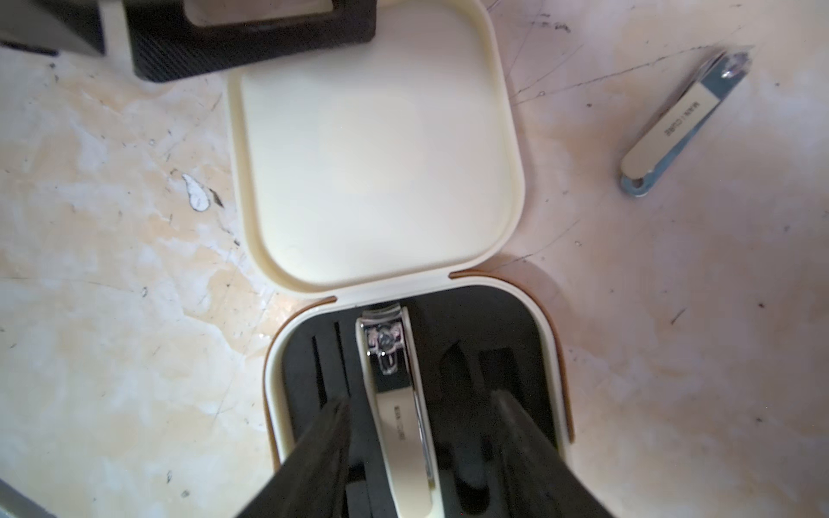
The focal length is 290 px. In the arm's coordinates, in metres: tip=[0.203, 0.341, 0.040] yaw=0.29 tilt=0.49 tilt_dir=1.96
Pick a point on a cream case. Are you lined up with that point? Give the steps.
Cream case: pixel (381, 156)
Where the gripper would land: (418, 397)
Error right in the image ≈ -0.016 m
Error up in the image ≈ 0.089 m
Image right, in the arm's axes = (cos(yaw), sin(yaw)) = (cos(0.29), sin(0.29)) = (0.958, 0.286)
Image up, in the arm's axes = (-sin(yaw), cos(yaw)) = (-0.286, 0.958)
Move = error right * image right + error up * image up = -0.016 * (0.958, 0.286) + 0.089 * (-0.286, 0.958) = (-0.041, 0.081) m
Goal = tip + move = (0.203, 0.341) + (-0.041, 0.081) = (0.162, 0.422) m
Length of the move = sqrt((-0.041)^2 + 0.081^2) = 0.091 m
Lined up (within 0.02 m)? 0.091 >= 0.02, so no
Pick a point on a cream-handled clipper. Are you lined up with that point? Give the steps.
Cream-handled clipper: pixel (394, 367)
Where the gripper would land: (418, 397)
Error right in the image ≈ -0.009 m
Error up in the image ≈ 0.011 m
Image right, in the arm's axes = (cos(yaw), sin(yaw)) = (cos(0.29), sin(0.29)) = (0.958, 0.286)
Image up, in the arm's axes = (-sin(yaw), cos(yaw)) = (-0.286, 0.958)
Move = error right * image right + error up * image up = -0.009 * (0.958, 0.286) + 0.011 * (-0.286, 0.958) = (-0.012, 0.008) m
Goal = tip + move = (0.203, 0.341) + (-0.012, 0.008) = (0.191, 0.349) m
Length of the move = sqrt((-0.012)^2 + 0.008^2) = 0.014 m
Lined up (within 0.02 m)? 0.014 < 0.02, so yes
